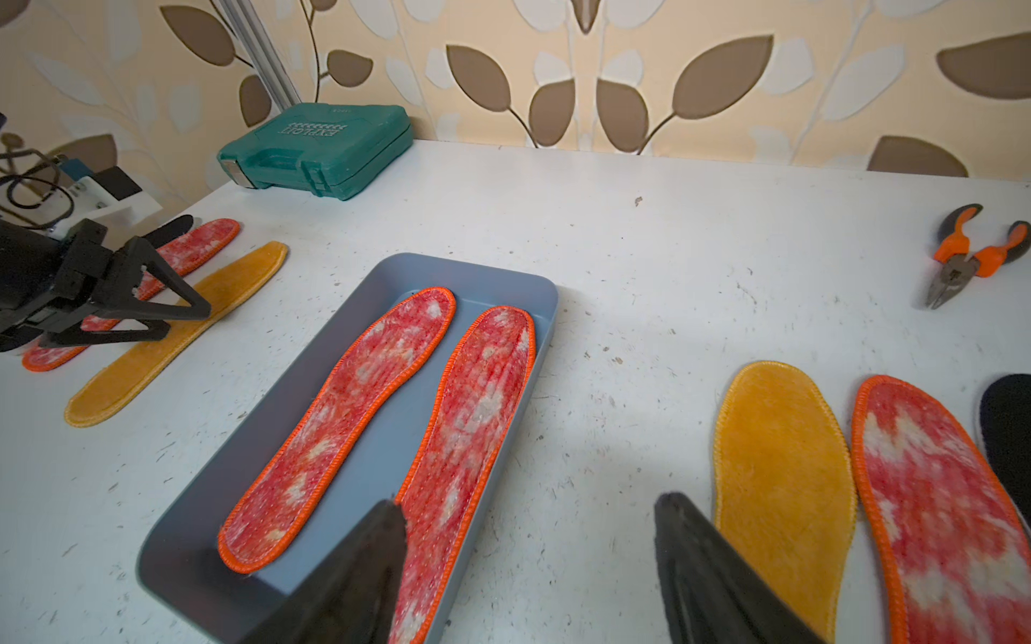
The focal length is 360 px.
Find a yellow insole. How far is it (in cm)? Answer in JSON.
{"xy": [785, 490], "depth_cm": 22.1}
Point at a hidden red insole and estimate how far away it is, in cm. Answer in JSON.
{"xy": [395, 345], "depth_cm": 32.6}
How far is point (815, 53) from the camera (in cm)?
38.8
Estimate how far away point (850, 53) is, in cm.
37.9
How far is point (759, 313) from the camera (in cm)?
31.7
